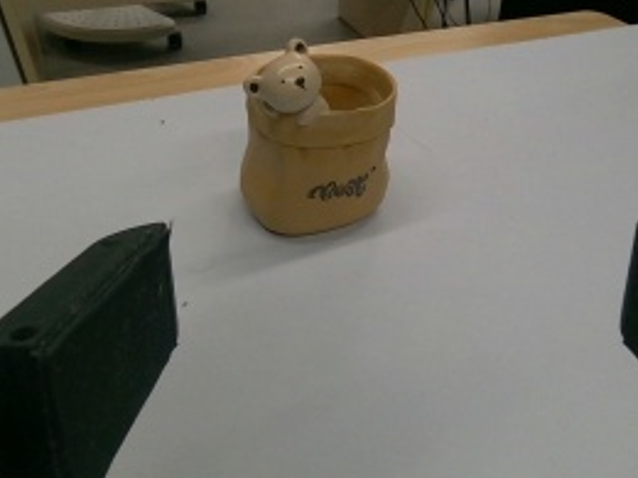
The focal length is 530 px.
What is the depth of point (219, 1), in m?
2.197
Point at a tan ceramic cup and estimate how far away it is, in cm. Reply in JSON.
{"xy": [315, 175], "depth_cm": 27.4}
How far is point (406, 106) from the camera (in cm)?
42.5
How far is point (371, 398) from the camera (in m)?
0.228
